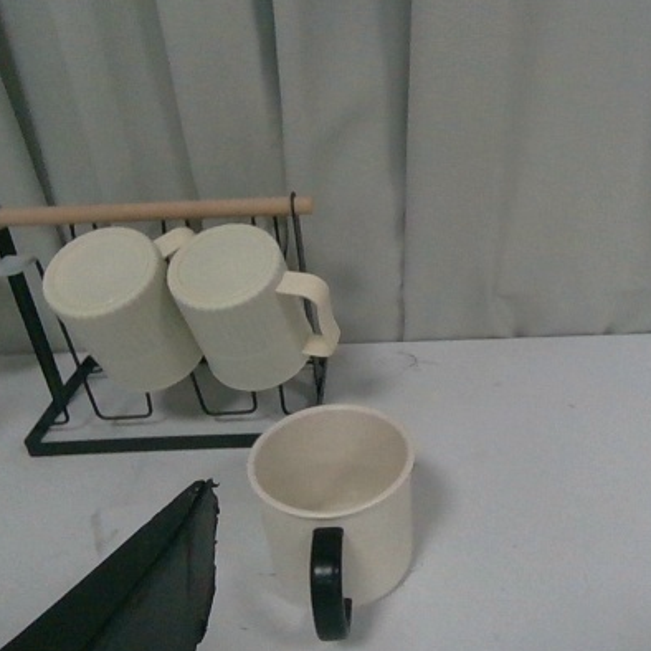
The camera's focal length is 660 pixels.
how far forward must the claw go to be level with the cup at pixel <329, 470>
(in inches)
~10.1 in
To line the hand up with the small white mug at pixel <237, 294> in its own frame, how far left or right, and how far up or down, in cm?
left 11.4 cm, down 11.3 cm
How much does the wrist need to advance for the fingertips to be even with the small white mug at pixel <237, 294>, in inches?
~11.5 in
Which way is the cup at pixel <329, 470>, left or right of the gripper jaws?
left
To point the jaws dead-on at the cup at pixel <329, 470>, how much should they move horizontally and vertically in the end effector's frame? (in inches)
left 2.3 in, down 8.9 in
